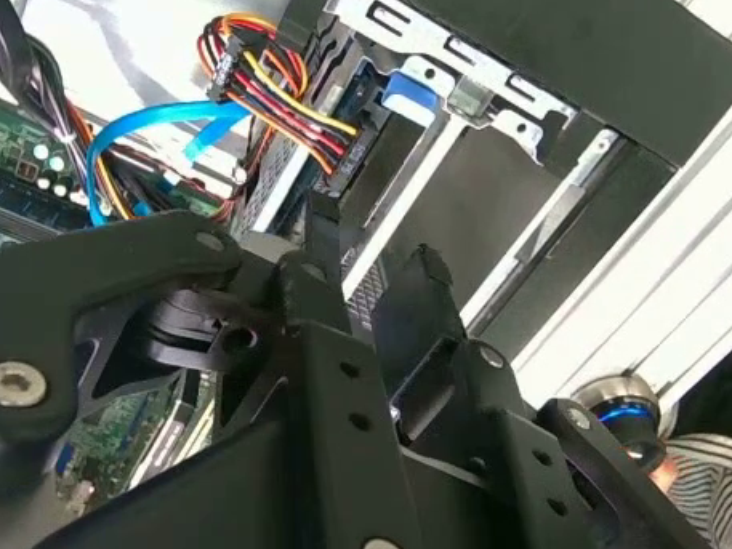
Operator: depth of point <87, 482>
A) 436mm
B) 798mm
Robot: A
Operator: Is point <79, 37> at less than 100mm from the camera?
A) No
B) Yes
Robot: A
Operator: Guess how far point <172, 128> is from the lens.
A) 137mm
B) 301mm
Robot: B
Operator: Is the gap between the camera and point <458, 74> smaller than 350mm?
A) Yes
B) No
Robot: A
Operator: distance from camera to point <228, 477>?
A) 29mm
B) 71mm
C) 112mm
D) 46mm
Robot: B
Operator: quick q: point <148, 164> under 700mm from the cam?
A) Yes
B) No
Robot: A
